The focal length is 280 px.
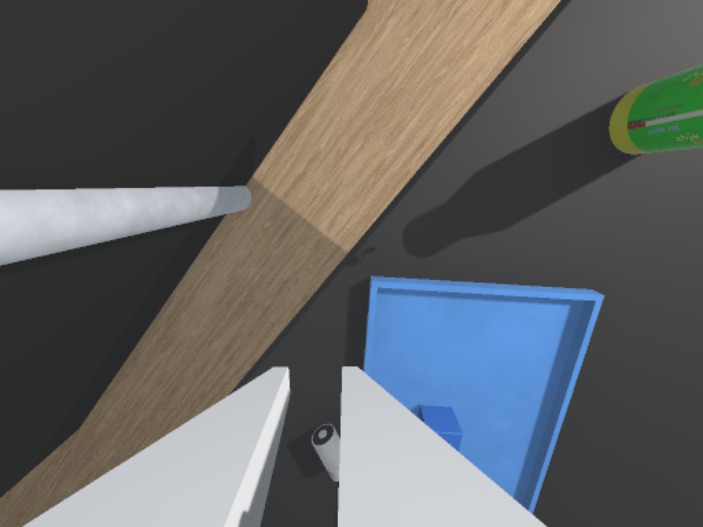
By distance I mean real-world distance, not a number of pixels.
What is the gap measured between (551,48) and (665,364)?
0.307 metres

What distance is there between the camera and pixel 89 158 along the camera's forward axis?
1.149 ft

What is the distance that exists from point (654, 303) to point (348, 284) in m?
0.279

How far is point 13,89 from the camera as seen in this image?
240mm

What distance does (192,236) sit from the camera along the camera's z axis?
82.4cm

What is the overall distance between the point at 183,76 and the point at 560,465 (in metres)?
0.675

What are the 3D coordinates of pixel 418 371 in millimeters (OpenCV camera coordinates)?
(65, 106, 275)

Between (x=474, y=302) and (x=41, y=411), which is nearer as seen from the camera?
(x=474, y=302)

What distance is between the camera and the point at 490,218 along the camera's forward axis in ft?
0.774

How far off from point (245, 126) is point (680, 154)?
2.274 ft

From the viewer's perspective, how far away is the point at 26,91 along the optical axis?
0.249m

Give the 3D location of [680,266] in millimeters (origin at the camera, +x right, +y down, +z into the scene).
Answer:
(287, 3, 244)

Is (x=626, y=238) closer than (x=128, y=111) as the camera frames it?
Yes

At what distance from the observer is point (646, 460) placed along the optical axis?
30.4cm

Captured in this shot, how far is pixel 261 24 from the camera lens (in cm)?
45.2

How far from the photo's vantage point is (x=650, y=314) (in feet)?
0.844
